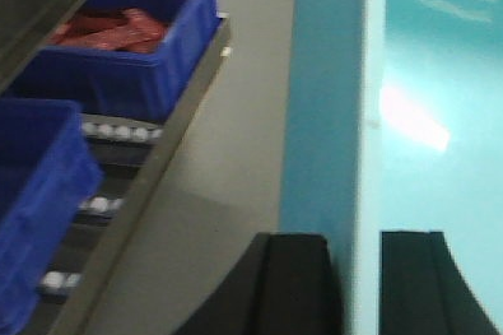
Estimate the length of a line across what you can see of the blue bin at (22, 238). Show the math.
True size: about 33.8 cm
Opposite edges: (22, 101), (22, 325)
Apparent size = 325 - 101 = 224 px
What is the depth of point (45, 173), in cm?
92.1
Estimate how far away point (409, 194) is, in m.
0.25
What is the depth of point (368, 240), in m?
0.10
